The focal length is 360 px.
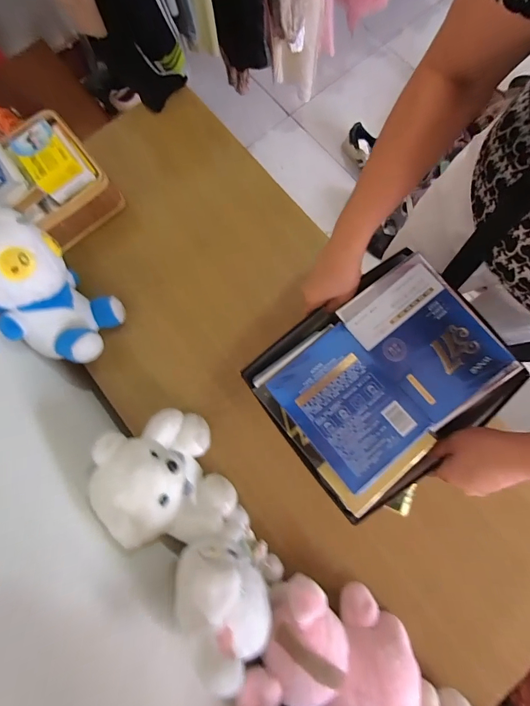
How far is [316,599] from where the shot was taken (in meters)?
0.457

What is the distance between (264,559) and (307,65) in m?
1.322

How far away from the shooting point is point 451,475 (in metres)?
0.411

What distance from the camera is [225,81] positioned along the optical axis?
1.146 metres

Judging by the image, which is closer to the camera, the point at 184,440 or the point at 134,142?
the point at 184,440

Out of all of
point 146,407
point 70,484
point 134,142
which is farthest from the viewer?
point 134,142

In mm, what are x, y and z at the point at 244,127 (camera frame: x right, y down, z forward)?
(-75, -856, 1301)

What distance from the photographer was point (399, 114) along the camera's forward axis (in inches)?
13.72

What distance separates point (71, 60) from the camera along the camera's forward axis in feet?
4.456

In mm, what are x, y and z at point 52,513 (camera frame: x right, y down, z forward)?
(-280, 209, 498)

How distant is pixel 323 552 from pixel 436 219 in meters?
0.548

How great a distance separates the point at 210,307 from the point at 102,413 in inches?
10.18

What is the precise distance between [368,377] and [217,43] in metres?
0.876

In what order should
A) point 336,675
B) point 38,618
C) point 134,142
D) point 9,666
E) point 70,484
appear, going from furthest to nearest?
1. point 134,142
2. point 70,484
3. point 336,675
4. point 38,618
5. point 9,666

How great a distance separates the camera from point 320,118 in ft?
4.480

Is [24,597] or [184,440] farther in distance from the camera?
[184,440]

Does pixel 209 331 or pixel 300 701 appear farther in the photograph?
pixel 209 331

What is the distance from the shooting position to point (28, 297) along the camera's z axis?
544mm

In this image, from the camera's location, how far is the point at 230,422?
2.088 ft

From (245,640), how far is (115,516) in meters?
0.199

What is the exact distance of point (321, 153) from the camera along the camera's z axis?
53.87 inches

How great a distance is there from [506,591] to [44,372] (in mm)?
820

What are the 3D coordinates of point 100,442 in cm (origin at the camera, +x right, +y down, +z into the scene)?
(-21.0, 11.3, 47.6)
